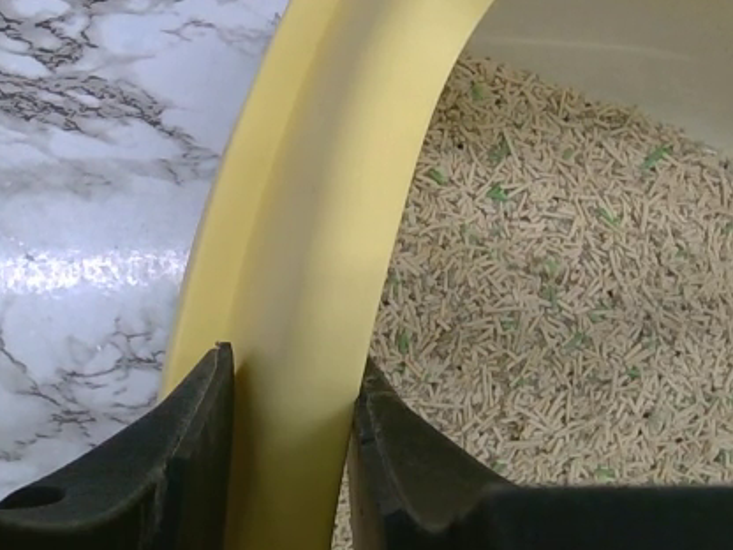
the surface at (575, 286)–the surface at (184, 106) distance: 16.3 centimetres
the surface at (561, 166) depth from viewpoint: 26.4 centimetres
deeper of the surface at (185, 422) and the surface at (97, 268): The surface at (97, 268)
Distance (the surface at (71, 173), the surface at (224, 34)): 7.9 centimetres
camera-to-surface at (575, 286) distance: 26.5 centimetres
